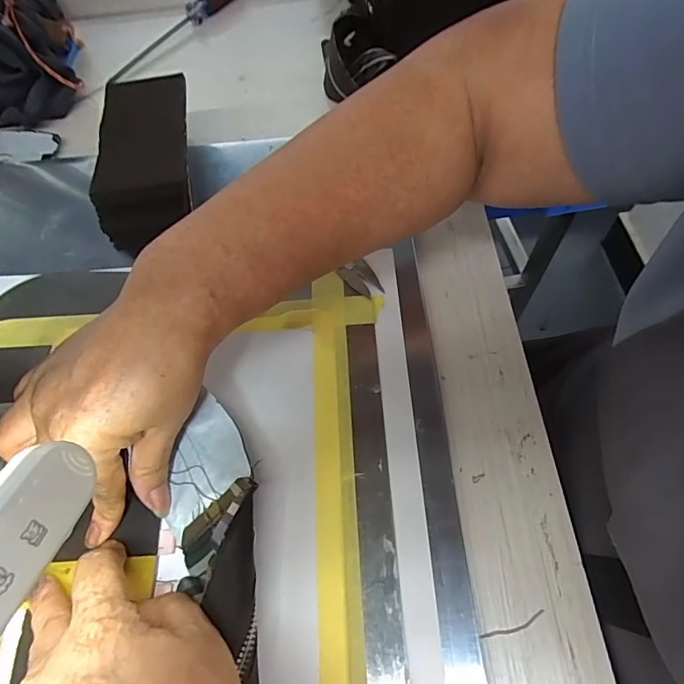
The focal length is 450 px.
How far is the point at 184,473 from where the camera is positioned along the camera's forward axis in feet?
0.90

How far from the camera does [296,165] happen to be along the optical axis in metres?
0.24

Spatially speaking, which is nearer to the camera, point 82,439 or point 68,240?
point 82,439

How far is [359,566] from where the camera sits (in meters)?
0.25

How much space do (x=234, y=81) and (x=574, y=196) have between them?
40.4 centimetres

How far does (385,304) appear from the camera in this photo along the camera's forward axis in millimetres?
333

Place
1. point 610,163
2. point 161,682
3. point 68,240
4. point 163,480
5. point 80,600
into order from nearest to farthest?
point 161,682 → point 80,600 → point 610,163 → point 163,480 → point 68,240

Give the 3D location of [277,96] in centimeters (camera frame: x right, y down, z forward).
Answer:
(-7.0, -26.6, 48.5)

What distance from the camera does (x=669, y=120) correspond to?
0.643 ft

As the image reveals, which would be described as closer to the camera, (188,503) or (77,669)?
(77,669)

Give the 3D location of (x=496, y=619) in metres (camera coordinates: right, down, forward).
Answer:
(0.084, 0.151, 0.244)

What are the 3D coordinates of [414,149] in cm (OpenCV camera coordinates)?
(3.9, -10.3, 23.9)

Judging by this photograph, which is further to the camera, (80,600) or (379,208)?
(379,208)

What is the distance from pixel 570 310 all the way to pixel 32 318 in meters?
1.24

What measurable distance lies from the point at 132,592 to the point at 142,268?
0.18 m

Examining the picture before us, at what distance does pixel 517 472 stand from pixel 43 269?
0.39 meters

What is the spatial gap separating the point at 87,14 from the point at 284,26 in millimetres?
269

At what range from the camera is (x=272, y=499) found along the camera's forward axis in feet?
0.91

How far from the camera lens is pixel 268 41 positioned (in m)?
0.52

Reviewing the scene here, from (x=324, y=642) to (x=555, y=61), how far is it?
0.32 m

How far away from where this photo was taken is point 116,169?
0.35 meters

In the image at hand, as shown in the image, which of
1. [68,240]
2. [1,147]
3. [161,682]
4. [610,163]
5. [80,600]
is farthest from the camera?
[1,147]

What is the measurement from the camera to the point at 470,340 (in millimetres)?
325
